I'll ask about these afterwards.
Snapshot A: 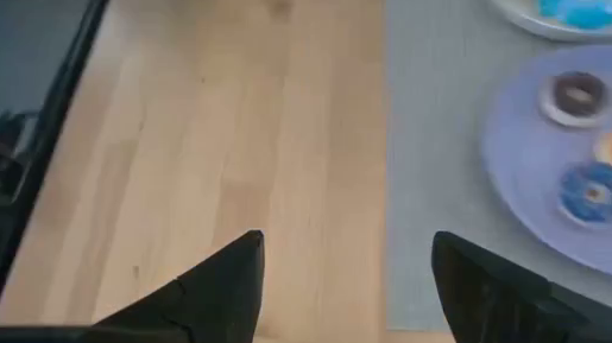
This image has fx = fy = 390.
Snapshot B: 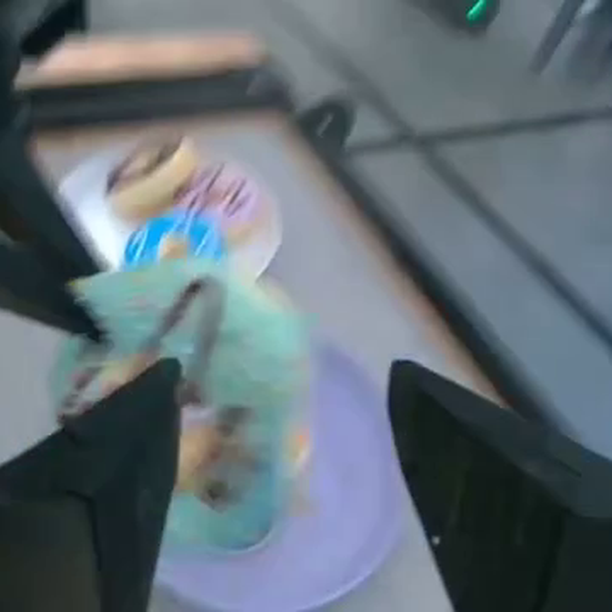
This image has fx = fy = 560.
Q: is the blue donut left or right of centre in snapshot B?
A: left
